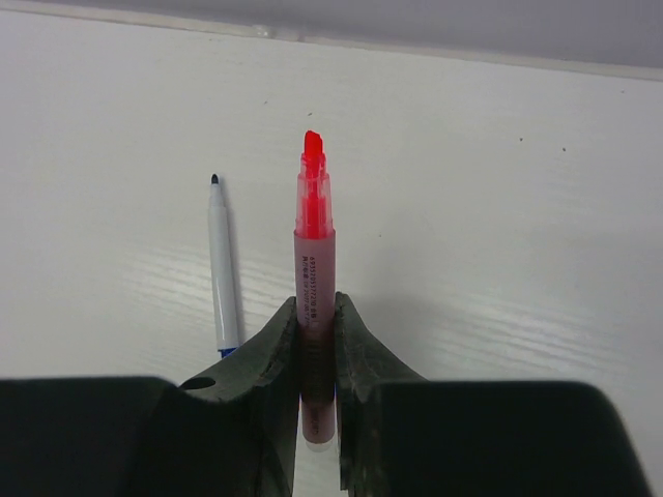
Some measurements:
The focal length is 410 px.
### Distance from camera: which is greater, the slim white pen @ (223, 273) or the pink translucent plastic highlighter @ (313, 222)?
slim white pen

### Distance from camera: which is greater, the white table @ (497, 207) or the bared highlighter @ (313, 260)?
white table

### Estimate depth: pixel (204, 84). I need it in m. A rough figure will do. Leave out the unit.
0.21

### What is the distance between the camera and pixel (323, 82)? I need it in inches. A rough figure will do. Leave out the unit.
8

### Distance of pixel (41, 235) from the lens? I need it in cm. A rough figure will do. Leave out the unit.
22

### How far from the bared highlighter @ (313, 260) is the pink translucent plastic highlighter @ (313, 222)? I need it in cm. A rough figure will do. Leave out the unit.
1

